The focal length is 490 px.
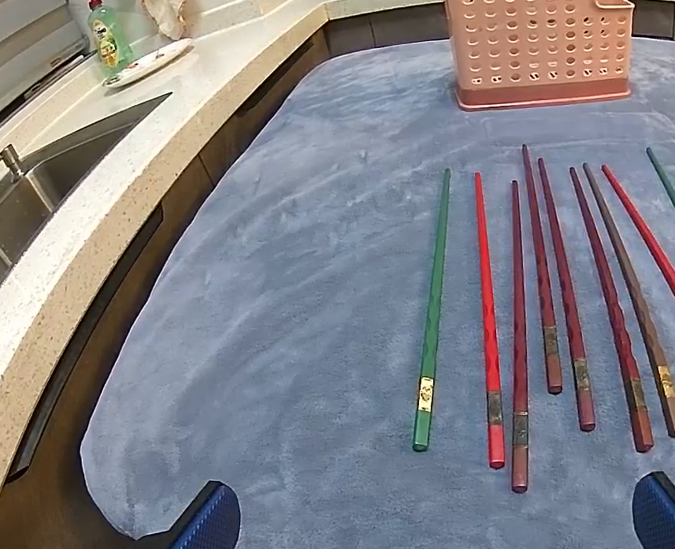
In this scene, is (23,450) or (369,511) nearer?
(369,511)

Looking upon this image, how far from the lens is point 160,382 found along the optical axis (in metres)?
0.308

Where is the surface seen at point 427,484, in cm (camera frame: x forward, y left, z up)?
(20.8, -4.0, -9.8)

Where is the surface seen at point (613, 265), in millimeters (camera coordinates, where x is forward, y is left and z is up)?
(268, -170, 10)

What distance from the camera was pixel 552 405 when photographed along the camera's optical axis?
0.217 metres

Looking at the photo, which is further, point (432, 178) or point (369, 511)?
point (432, 178)

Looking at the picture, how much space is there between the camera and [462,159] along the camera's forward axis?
1.284 feet

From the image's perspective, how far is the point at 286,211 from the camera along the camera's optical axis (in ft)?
1.329

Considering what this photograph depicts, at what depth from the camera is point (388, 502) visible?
0.207 m

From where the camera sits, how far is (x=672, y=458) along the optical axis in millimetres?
174

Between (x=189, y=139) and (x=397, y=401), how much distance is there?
0.395 m

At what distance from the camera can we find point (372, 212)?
369 mm

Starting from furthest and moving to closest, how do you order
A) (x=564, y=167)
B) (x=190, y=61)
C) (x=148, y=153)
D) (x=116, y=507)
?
(x=190, y=61) > (x=148, y=153) > (x=564, y=167) > (x=116, y=507)

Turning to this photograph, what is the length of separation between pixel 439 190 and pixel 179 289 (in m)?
0.217

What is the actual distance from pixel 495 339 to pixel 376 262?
0.104m

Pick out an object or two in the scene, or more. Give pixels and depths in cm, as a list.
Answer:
- chopsticks (546,292): 26.5 cm
- pink holder (535,37): 39.2 cm

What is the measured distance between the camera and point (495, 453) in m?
0.205

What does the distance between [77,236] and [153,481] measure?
9.24 inches
